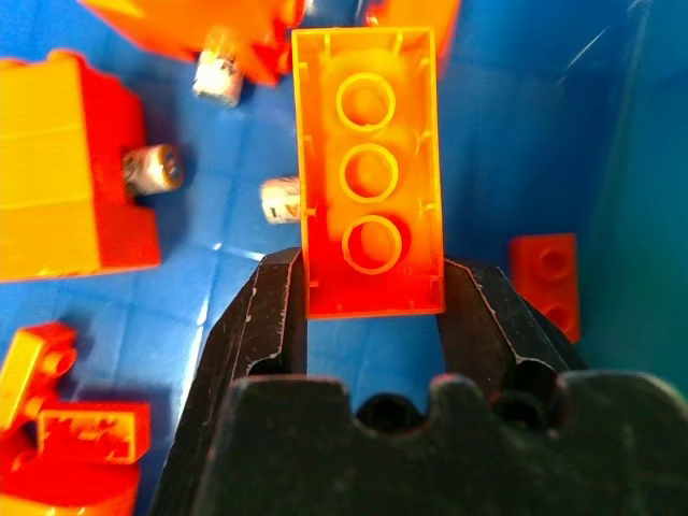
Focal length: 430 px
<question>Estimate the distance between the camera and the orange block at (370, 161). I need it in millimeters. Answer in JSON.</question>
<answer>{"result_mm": 102}</answer>
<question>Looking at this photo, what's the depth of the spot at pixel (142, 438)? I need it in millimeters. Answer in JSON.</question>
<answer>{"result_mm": 135}</answer>
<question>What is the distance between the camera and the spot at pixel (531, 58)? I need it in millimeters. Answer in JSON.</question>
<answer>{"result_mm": 126}</answer>
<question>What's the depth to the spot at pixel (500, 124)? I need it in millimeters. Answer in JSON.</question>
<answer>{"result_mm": 121}</answer>
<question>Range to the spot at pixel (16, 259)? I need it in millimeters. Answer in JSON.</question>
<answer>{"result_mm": 108}</answer>
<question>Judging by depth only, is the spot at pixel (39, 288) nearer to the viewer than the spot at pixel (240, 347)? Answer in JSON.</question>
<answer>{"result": false}</answer>
